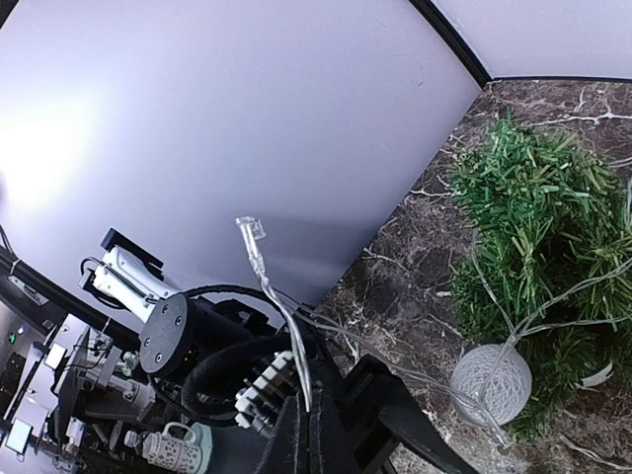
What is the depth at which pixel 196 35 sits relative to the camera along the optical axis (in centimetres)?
54.3

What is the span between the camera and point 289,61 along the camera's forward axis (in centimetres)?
60.9

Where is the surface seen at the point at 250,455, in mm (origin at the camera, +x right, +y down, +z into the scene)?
(-117, 452, 595)

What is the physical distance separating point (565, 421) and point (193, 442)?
2.630 feet

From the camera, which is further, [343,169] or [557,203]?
[343,169]

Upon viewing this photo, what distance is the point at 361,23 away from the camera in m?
0.617

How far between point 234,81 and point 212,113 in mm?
75

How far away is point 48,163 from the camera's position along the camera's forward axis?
531 millimetres

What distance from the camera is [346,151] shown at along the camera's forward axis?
700mm

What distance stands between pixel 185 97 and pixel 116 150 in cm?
17.0

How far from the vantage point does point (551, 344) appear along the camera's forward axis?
0.153m

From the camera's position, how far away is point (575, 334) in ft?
0.465

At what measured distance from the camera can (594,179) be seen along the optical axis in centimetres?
12.9

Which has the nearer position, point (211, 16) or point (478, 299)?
point (478, 299)

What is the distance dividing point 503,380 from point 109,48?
0.742m

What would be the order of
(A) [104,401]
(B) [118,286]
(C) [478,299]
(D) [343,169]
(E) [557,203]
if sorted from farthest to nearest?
(A) [104,401] > (D) [343,169] > (B) [118,286] > (C) [478,299] > (E) [557,203]

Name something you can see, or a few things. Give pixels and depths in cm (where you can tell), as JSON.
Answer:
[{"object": "clear light string", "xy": [258, 259]}, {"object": "white woven ball", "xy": [492, 384], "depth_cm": 15.4}]

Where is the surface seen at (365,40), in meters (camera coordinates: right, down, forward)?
(0.126, -0.420, 0.632)
